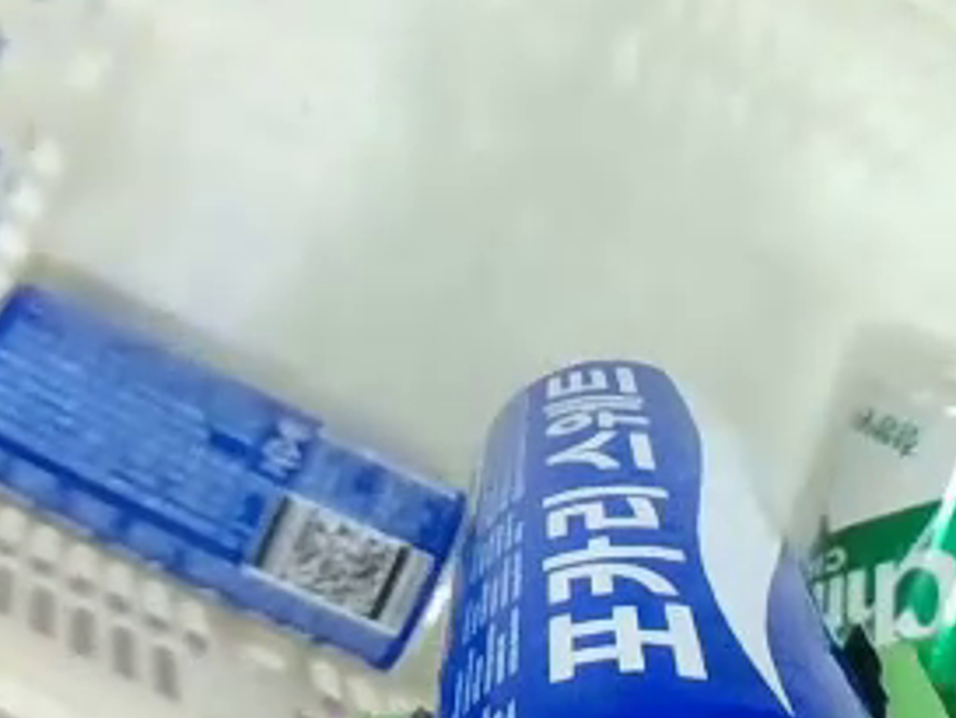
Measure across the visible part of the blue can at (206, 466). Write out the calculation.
Actual size ≈ 4.9 cm
Edge pixels: (156, 564), (247, 387)
Size in pixels = √((247 − 156)² + (564 − 387)²) = 199 px
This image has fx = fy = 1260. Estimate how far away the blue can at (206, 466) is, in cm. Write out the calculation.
Depth = focal length × actual size ÷ size in pixels = 1260 × 4.9 ÷ 199 = 31.0 cm
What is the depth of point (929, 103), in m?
0.335
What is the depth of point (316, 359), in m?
0.336
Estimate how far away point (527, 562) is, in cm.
14.3
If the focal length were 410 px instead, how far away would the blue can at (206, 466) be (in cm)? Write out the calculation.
Depth = focal length × actual size ÷ size in pixels = 410 × 4.9 ÷ 199 = 10.1 cm
